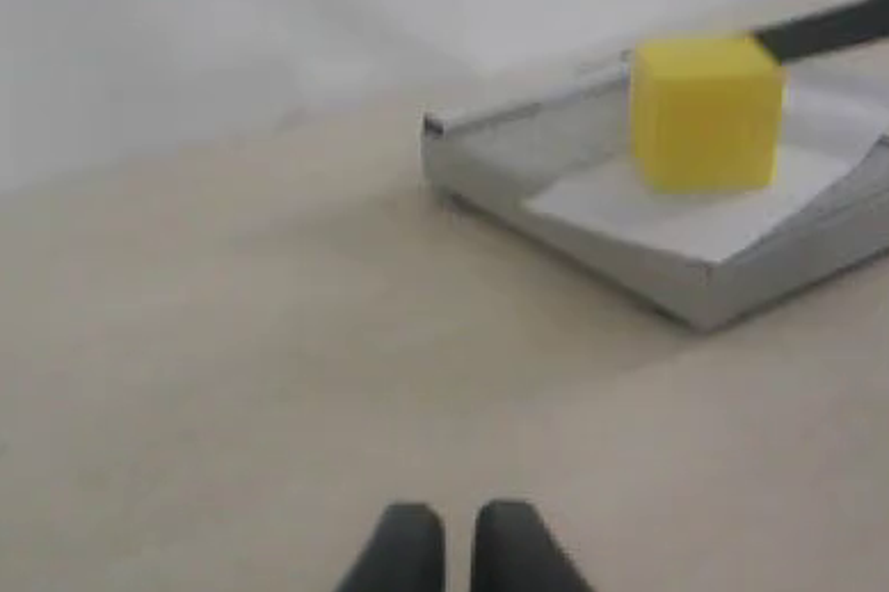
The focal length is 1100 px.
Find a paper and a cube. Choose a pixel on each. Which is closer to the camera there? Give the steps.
Paper: at (839, 113), depth: about 59.1 cm
Cube: at (707, 97), depth: about 52.1 cm
Comparison: 52.1 < 59.1
Closer to the camera: cube
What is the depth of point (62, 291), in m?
0.55
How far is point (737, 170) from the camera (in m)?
0.54
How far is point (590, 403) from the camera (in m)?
0.46
